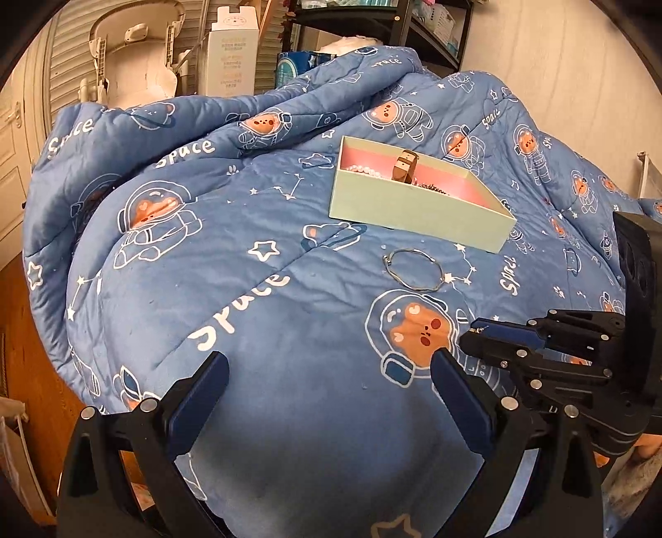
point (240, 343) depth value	12.2 cm.
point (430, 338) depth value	15.0 cm.
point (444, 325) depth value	16.0 cm.
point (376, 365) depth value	13.0 cm.
